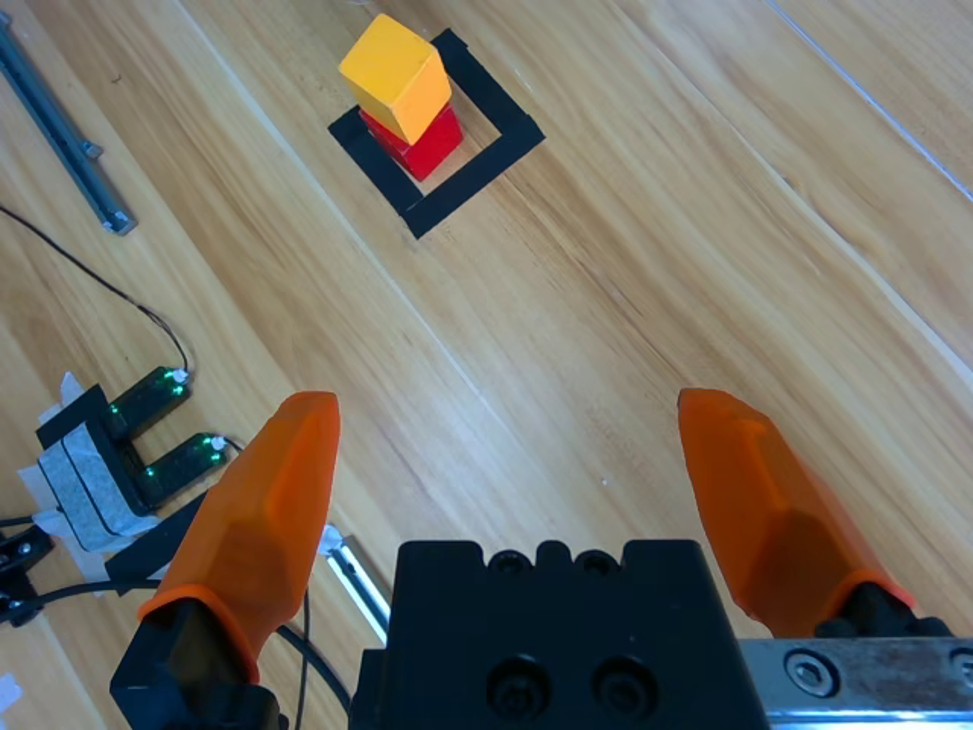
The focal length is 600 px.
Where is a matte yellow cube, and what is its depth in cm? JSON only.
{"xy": [393, 72], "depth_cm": 30.0}
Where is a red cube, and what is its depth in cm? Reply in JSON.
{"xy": [420, 158], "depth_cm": 35.8}
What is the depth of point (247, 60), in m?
0.407
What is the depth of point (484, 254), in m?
0.367
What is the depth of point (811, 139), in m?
0.345
